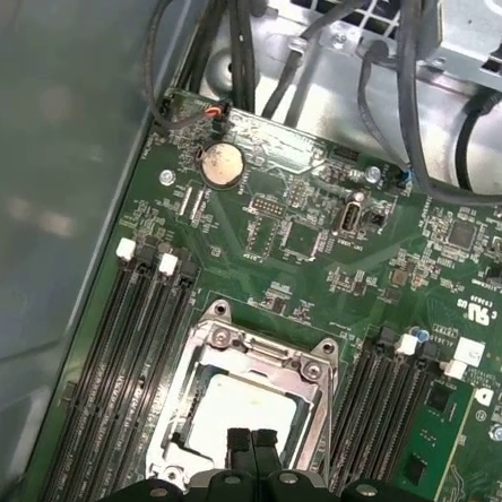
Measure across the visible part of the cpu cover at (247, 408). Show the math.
Actual span ~ 8.0 cm
Edge pixels: (172, 384), (330, 436)
Span in pixels = sqrt((330 - 172)**2 + (436 - 384)**2) = 166 px
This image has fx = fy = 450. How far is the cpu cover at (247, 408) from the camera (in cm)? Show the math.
Distance from the camera = focal length * actual span / span in pixels = 450 * 8.0 / 166 = 21.7 cm
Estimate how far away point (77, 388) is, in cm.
21.6
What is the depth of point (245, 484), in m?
0.111
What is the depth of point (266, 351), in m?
0.212
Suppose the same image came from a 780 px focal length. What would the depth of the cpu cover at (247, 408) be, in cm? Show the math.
Distance from the camera = focal length * actual span / span in pixels = 780 * 8.0 / 166 = 37.6 cm
